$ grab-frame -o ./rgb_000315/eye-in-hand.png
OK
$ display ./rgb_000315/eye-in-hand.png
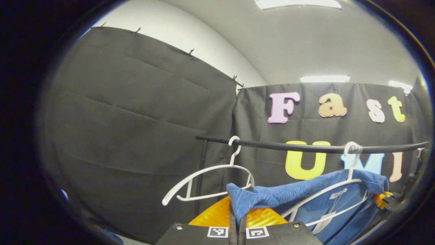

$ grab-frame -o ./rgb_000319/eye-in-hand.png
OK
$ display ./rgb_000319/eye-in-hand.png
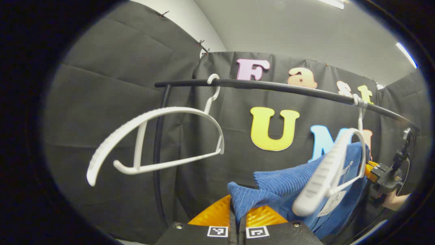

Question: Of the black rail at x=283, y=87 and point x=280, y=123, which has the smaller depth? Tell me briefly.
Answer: Closer: the black rail at x=283, y=87

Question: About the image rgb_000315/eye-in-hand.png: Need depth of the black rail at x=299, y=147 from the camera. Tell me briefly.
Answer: Depth: 24.4 centimeters.

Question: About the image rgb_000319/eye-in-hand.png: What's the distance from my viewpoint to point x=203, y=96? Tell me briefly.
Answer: Point x=203, y=96 sits about 94.2 centimeters away.

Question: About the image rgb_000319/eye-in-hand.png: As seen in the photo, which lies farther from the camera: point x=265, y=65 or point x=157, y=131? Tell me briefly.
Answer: Point x=265, y=65, it's more distant.

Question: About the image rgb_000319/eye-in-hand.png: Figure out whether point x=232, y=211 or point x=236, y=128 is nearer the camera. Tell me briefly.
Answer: Point x=232, y=211 is in front.

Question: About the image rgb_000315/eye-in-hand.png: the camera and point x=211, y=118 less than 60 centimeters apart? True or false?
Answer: False

